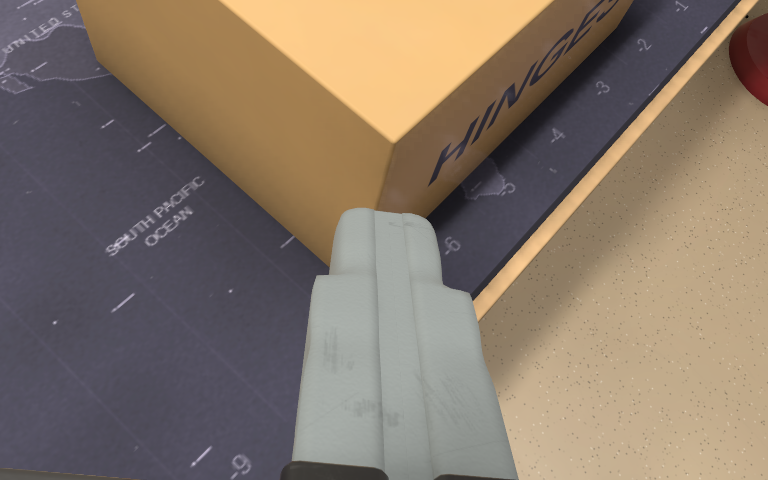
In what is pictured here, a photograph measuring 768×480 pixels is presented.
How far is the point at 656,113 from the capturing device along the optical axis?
287mm

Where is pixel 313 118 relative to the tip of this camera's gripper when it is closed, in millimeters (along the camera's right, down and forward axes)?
(-16, -36, 17)

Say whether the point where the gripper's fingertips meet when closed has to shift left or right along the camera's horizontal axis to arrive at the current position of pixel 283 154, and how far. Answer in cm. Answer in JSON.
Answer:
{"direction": "left", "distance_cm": 2.7}

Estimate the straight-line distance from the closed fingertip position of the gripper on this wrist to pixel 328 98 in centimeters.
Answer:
4.1

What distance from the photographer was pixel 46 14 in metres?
0.26

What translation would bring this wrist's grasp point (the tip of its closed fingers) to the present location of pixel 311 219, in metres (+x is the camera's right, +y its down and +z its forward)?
(-0.021, -0.012, 0.063)

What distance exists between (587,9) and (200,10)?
122mm

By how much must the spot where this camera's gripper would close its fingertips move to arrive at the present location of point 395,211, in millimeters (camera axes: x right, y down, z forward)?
(5, -14, 48)

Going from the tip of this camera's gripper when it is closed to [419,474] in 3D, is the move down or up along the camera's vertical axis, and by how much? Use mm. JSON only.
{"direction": "down", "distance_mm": 22}

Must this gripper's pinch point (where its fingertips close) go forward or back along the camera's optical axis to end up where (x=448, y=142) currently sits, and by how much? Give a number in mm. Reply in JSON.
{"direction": "forward", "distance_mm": 41}

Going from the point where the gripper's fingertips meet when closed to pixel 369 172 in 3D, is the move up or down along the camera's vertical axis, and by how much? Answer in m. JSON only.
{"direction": "up", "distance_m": 0.022}

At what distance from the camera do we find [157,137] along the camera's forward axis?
0.25 metres

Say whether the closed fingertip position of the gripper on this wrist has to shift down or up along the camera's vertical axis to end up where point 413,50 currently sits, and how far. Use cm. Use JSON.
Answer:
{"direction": "up", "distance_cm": 5.1}

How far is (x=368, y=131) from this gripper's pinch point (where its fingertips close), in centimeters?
3.1

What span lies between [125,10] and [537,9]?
0.394 feet

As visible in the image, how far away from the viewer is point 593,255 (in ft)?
3.69

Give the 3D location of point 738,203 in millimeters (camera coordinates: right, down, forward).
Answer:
(618, -64, 1209)

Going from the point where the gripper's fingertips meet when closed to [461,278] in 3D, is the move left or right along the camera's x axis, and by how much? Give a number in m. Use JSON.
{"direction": "right", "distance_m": 0.028}

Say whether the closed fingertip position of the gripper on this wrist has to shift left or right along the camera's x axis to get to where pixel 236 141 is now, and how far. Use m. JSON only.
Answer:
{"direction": "left", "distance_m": 0.045}

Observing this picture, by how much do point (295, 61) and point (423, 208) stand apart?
86 millimetres
